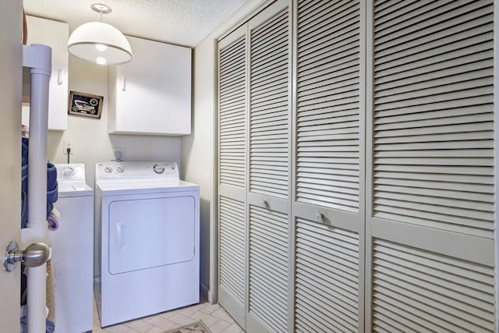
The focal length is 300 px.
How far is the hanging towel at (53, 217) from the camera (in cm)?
115.6
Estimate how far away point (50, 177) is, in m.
0.819
